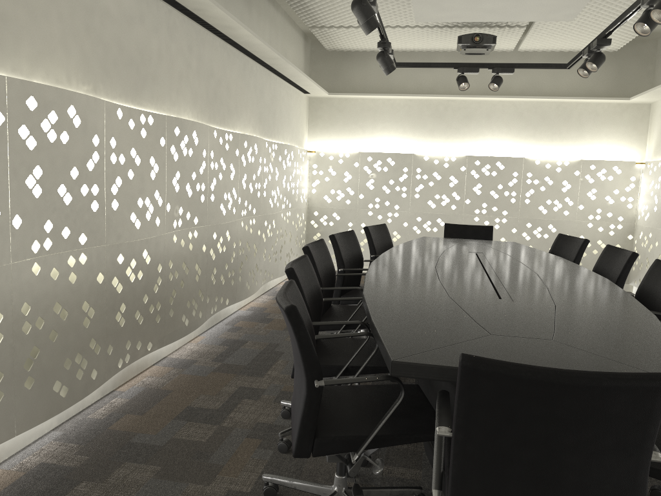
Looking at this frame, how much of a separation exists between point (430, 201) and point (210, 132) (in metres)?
3.44

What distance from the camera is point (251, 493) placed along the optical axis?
2.01 metres

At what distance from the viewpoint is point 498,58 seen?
6268mm

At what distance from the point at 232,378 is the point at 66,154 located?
4.79 feet

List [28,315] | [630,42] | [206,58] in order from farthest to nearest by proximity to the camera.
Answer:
[630,42] → [206,58] → [28,315]

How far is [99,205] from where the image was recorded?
2563 millimetres

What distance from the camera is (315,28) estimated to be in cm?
540

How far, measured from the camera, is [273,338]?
393 centimetres

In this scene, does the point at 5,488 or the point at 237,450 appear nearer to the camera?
the point at 5,488

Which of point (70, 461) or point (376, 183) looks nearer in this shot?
point (70, 461)

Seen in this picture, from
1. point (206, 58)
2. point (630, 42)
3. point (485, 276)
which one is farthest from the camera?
point (630, 42)

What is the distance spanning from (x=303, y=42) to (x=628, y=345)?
534cm

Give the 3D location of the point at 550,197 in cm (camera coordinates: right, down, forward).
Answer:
(238, -54, 619)

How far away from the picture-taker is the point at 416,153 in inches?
258

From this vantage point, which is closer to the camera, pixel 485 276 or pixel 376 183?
pixel 485 276

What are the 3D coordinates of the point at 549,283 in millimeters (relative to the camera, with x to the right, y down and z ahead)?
(1036, 169, 2706)

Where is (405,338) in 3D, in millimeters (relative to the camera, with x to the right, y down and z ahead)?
(218, 263, 1671)

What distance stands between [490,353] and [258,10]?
4015mm

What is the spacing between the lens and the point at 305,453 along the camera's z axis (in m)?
1.64

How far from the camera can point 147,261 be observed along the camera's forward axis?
10.3ft

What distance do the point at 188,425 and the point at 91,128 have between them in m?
1.35

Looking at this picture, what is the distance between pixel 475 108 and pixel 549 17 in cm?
282

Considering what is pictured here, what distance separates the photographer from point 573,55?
6.13 metres
